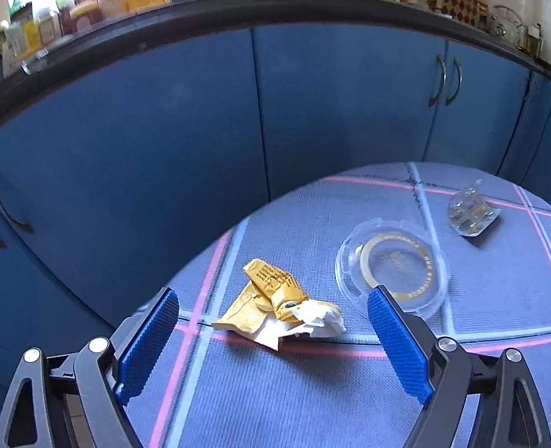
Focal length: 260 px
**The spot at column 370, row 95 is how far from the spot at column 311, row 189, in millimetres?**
213 mm.

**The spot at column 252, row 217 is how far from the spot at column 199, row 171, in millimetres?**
131 mm.

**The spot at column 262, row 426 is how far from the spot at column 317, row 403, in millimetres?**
33 mm.

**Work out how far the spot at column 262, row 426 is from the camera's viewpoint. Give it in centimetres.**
11.3 cm.

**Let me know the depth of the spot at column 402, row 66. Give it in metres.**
0.322 m.

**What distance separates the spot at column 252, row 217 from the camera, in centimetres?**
21.9 cm.

